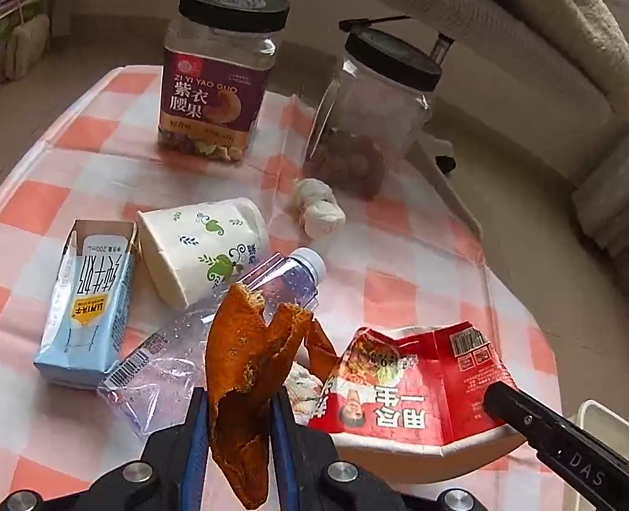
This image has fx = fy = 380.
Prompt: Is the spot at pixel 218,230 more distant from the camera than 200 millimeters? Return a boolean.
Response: true

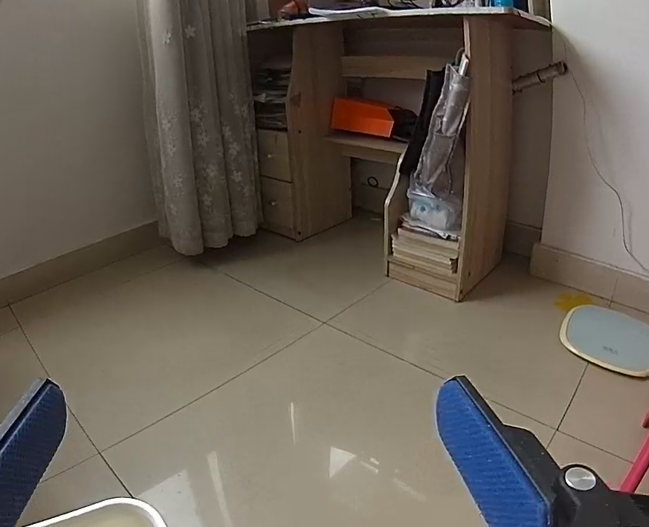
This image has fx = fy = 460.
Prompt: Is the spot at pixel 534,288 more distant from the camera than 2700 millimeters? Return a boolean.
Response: false

